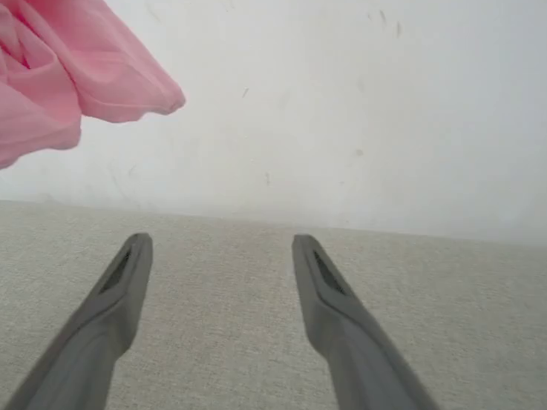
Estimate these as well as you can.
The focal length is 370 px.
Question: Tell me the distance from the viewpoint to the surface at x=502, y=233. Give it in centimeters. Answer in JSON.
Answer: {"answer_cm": 53.7}

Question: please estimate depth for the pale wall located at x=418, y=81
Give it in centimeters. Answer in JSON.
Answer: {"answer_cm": 44.8}

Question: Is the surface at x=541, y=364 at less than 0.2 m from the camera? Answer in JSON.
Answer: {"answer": false}

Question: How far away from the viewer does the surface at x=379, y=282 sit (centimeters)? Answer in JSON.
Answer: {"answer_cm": 33.2}

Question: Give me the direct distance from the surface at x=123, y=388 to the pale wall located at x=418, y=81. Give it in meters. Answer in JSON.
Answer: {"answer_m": 0.434}

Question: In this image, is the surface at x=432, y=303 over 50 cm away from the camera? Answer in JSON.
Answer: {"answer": false}

